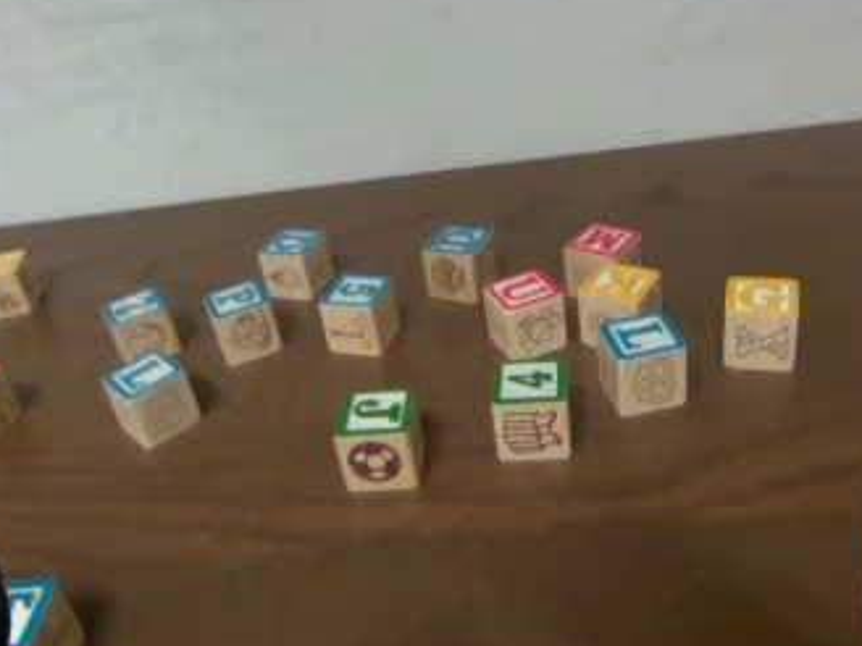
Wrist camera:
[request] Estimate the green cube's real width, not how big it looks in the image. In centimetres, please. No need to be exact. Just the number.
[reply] 3
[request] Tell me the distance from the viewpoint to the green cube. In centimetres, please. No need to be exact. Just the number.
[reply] 34
